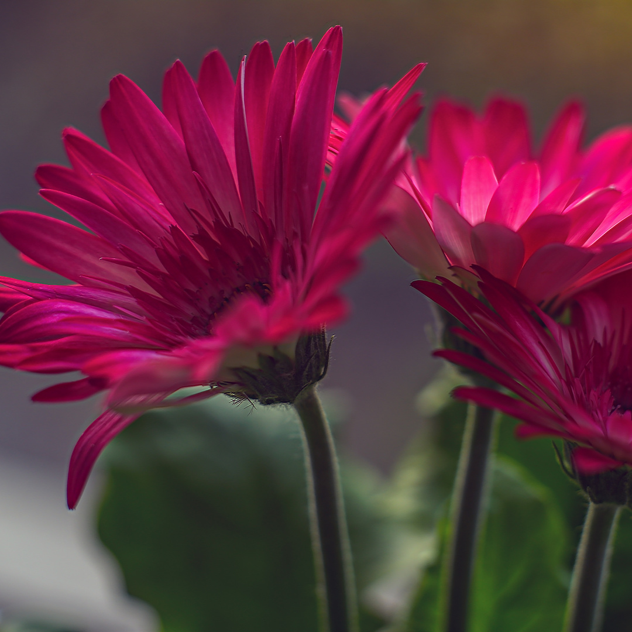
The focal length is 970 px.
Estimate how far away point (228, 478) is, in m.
0.30
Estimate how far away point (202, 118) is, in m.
0.20
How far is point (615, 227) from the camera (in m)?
0.18
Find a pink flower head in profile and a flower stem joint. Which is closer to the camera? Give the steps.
Pink flower head in profile: pixel (199, 235), depth ≈ 20.4 cm
Flower stem joint: pixel (611, 482), depth ≈ 18.4 cm
Depths: 18.4 < 20.4
Closer to the camera: flower stem joint
